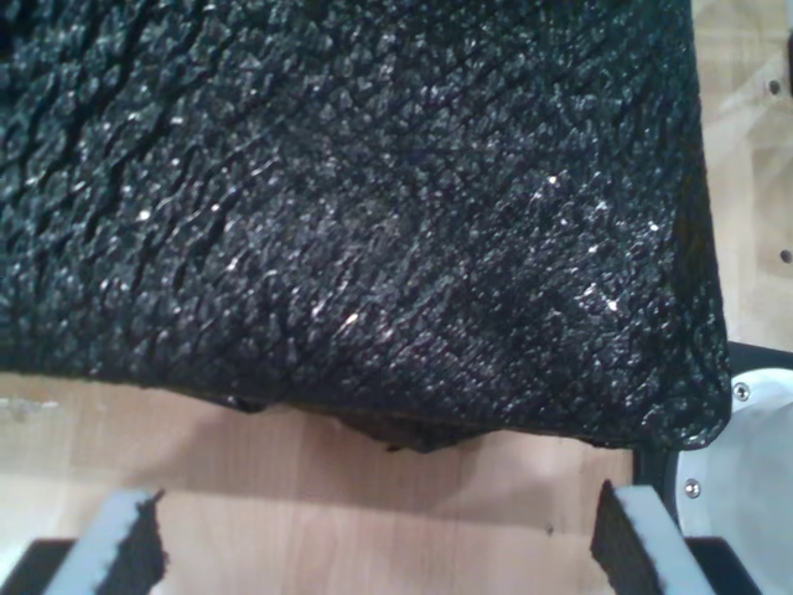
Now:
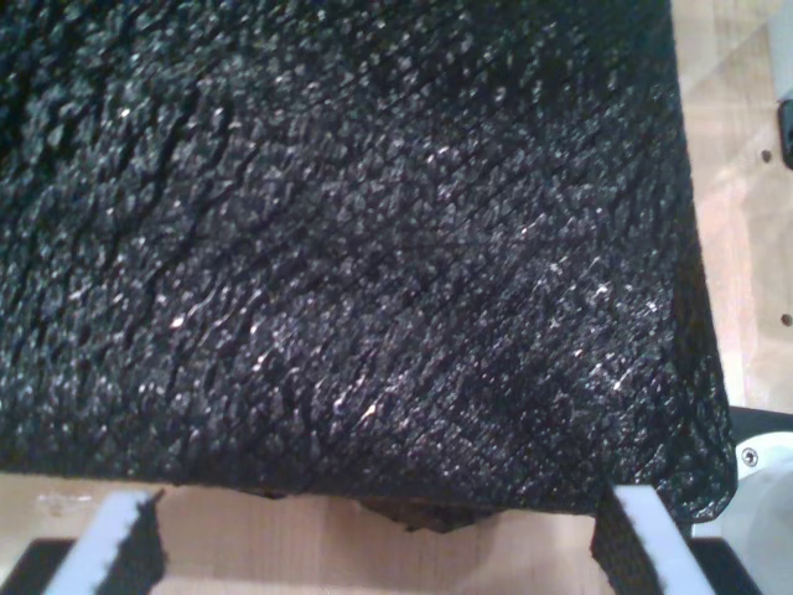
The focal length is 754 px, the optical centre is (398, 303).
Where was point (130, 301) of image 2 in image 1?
[93, 191]
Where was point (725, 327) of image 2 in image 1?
[722, 262]
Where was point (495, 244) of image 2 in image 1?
[490, 153]
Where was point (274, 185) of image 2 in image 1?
[252, 75]
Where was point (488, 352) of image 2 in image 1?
[479, 265]
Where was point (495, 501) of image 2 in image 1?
[480, 418]
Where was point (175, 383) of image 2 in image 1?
[141, 280]
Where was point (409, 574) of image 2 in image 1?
[387, 498]
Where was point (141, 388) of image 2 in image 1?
[104, 283]
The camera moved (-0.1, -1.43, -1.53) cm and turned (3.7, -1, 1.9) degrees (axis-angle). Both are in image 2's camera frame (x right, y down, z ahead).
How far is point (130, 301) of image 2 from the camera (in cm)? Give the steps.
Same point in image 1: (93, 191)
Lens distortion: small
With the camera's turn undone = (93, 191) rotated by (-3.7, 1, -1.9) degrees = (108, 251)
Disparity in y = 251 - 301 = -50 px
Pixels from centre = 251 - 303 = -52 px
Depth = (focal length · move down - pixels from centre · move ahead) / disparity = (754 · (-1.43) - (-52) · (-1.53)) / (-50) = (-1078.22 - 79.56) / (-50) = -1157.78 / (-50) = 23.2 cm
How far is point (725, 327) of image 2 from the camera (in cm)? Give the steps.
Same point in image 1: (722, 262)
Lens distortion: small
With the camera's turn undone = (722, 262) rotated by (-3.7, 1, -1.9) degrees = (736, 300)
Disparity in y = 300 - 327 = -27 px
Pixels from centre = 300 - 303 = -3 px
Depth = (focal length · move down - pixels from centre · move ahead) / disparity = (754 · (-1.43) - (-3) · (-1.53)) / (-27) = (-1078.22 - 4.59) / (-27) = -1082.81 / (-27) = 40.1 cm
